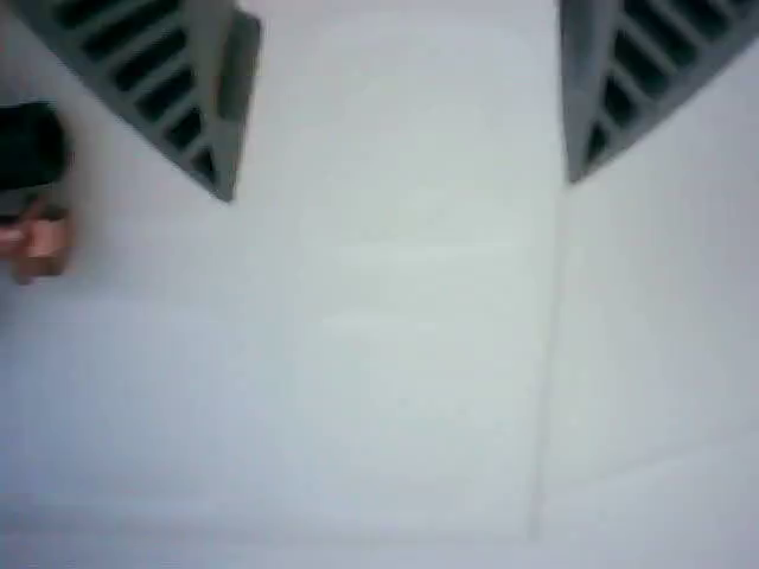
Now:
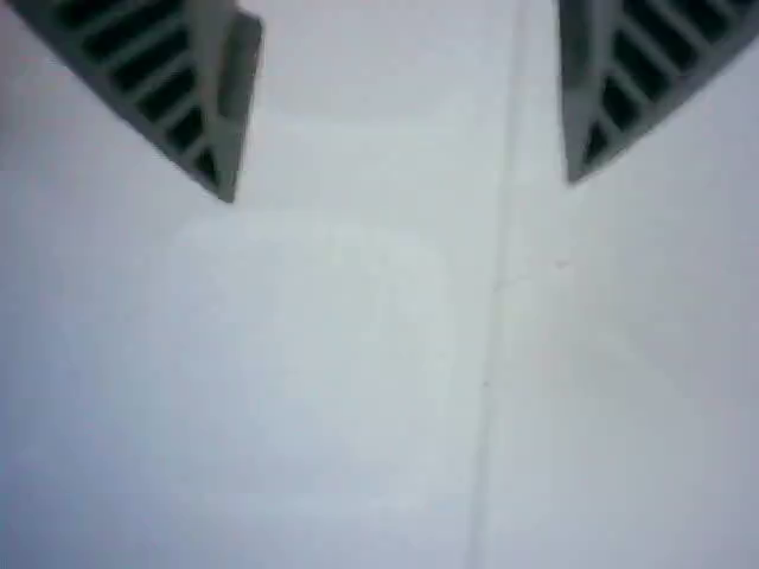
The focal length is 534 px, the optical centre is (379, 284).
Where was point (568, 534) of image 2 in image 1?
out of view
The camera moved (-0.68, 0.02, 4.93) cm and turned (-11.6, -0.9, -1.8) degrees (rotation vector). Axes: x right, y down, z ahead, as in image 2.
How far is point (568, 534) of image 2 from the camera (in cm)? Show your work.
Same point in image 1: out of view, so can't triangulate
Estimated depth ≈ 20.2 cm
